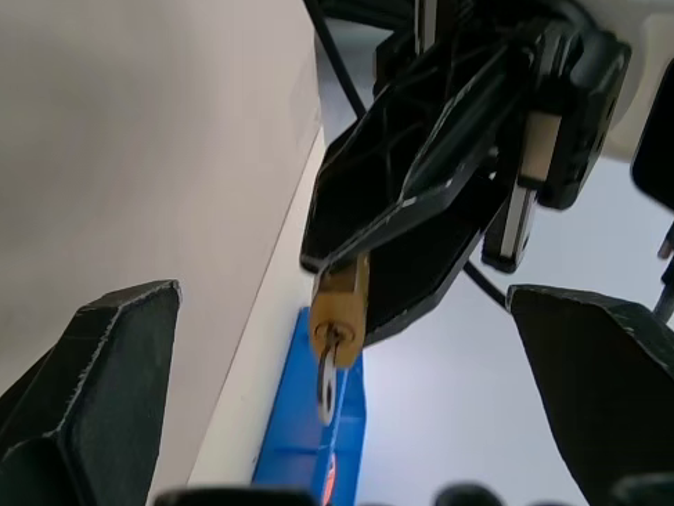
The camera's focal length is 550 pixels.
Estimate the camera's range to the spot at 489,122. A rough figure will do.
11 cm
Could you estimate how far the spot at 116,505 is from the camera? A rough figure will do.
7 cm
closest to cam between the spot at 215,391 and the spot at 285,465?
the spot at 215,391
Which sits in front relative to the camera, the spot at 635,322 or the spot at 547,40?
the spot at 635,322
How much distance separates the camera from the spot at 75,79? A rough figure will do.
18 cm
